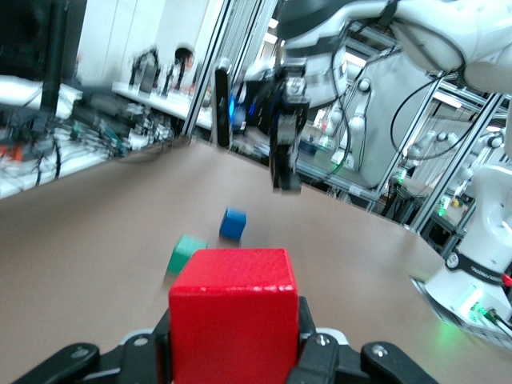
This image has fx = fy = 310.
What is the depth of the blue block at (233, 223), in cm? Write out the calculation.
Real size ≈ 6.9 cm
Edges: (228, 238), (238, 210)
Size in the image = √((238 - 228)² + (238 - 210)²) = 30 px
Depth = focal length · real size / size in the image = 310 · 6.9 / 30 = 71.3 cm
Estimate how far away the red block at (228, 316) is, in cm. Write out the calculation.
Real size ≈ 4.7 cm
Edges: (170, 316), (298, 316)
Size in the image = 298 - 170 = 128 px
Depth = focal length · real size / size in the image = 310 · 4.7 / 128 = 11.4 cm
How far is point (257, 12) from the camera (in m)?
2.006
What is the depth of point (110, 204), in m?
0.659
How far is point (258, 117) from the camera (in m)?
0.459
